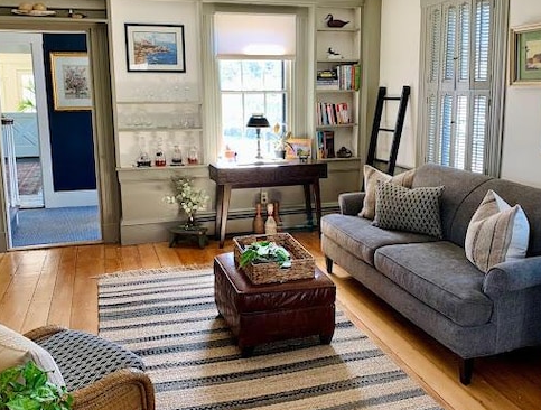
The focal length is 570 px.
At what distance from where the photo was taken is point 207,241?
5455 millimetres

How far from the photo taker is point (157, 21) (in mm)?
5254

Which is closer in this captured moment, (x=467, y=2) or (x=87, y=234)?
(x=467, y=2)

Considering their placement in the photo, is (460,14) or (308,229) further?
(308,229)

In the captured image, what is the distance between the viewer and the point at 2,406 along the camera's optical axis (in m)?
1.44

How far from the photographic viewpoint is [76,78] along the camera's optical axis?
7.09m

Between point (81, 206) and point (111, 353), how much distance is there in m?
5.53

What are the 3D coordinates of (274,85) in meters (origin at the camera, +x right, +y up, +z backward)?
(0.05, 1.22, -5.77)

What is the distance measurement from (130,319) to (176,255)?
1.45m

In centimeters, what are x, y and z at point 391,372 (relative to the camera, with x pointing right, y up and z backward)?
(63, -88, -296)

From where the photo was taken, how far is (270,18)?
554 cm

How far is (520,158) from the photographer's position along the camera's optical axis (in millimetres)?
3825

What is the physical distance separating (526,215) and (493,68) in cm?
132

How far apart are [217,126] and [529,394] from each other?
3.74 m

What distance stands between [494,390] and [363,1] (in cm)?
406

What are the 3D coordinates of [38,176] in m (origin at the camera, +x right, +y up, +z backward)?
(-3.55, 0.44, -8.74)

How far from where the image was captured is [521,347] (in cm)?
295

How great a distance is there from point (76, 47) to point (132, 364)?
5.86m

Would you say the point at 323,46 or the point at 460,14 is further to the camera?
the point at 323,46

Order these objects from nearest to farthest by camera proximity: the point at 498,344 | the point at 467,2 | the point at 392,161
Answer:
1. the point at 498,344
2. the point at 467,2
3. the point at 392,161

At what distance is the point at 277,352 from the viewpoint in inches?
126

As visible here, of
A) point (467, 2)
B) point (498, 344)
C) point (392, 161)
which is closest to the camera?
point (498, 344)

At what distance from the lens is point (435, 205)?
3849 millimetres
